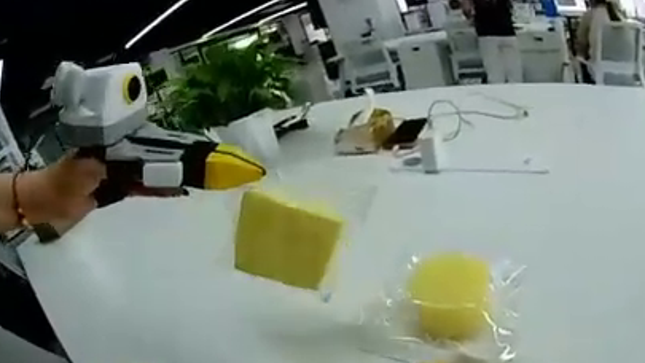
Under the convention that brightness falls off with distance from the lens in a depth image, which object shows up more dimly, the potted plant or the plastic-wrapped yellow block at (287, 241)?
The potted plant
Swinging the camera right or left: which one points it more away from the potted plant?
Right
